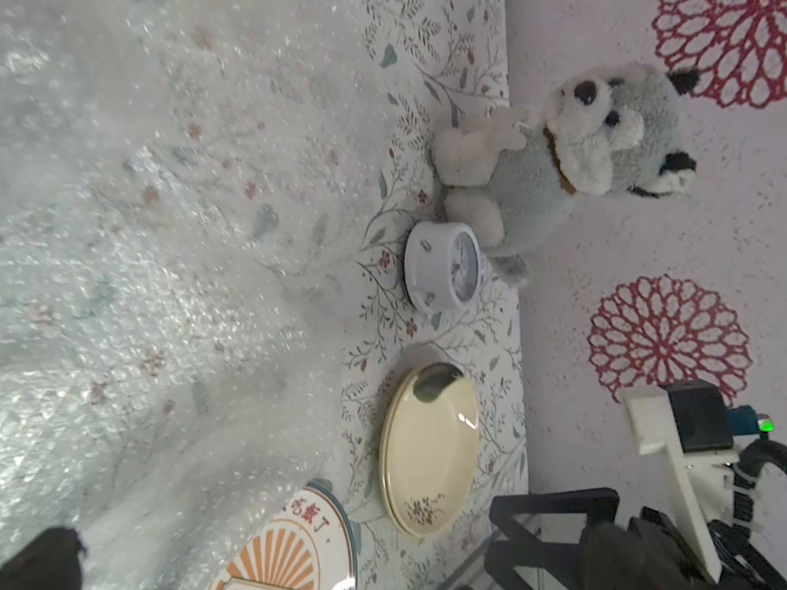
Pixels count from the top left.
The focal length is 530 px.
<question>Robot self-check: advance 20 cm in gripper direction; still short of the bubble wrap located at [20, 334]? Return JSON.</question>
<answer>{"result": false}</answer>
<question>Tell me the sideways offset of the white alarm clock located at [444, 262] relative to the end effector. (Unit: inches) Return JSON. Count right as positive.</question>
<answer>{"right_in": 3.5}</answer>
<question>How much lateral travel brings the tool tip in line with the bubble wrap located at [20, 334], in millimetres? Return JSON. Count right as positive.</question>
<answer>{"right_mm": -158}</answer>
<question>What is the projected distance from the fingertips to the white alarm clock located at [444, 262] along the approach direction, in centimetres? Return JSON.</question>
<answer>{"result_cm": 37.4}</answer>
